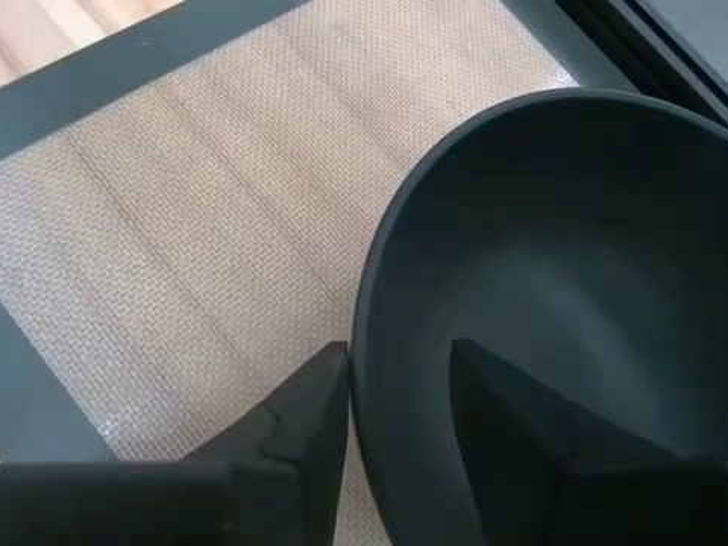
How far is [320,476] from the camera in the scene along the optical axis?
6.7cm

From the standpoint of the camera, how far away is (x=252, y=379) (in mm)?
162

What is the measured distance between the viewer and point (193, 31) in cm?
19.6

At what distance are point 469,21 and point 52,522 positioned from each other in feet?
0.810

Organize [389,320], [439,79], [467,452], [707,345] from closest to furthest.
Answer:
[467,452], [389,320], [707,345], [439,79]

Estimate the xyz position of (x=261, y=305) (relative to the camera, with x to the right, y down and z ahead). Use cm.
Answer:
(-3.5, 1.1, 17.0)

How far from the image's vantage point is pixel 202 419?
15.5 cm

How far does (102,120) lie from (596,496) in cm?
19.0

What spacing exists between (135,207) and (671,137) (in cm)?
16.8

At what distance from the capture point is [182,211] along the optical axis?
0.174m

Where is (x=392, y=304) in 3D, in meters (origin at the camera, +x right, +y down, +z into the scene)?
(0.007, 0.008, 0.129)

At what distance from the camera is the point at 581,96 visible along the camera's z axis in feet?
0.411

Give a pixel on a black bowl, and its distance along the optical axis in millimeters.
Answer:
(604, 288), 154 millimeters

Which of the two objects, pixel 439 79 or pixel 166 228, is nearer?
pixel 166 228

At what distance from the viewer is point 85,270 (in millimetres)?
161

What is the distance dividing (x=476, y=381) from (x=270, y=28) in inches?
7.03

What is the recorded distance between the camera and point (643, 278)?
0.154m
